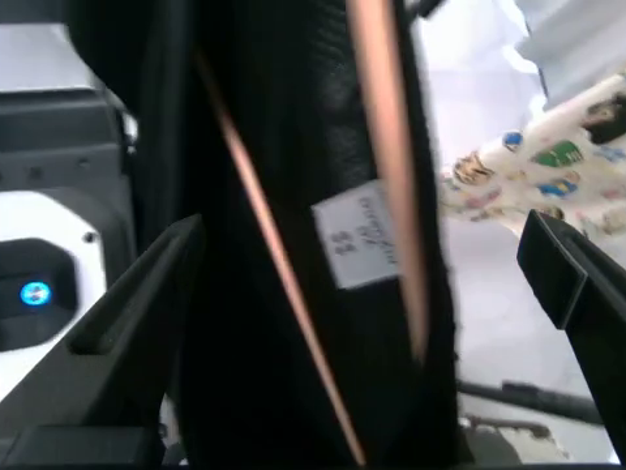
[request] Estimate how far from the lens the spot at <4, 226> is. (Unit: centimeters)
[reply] 30 cm
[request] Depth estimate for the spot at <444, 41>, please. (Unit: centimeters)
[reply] 129 cm
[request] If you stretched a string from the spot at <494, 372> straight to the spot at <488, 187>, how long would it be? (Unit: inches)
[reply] 33 in
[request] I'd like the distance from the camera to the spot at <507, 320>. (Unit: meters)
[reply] 1.16 m
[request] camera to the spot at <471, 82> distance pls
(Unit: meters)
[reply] 1.28 m
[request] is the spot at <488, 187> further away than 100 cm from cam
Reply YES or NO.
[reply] NO
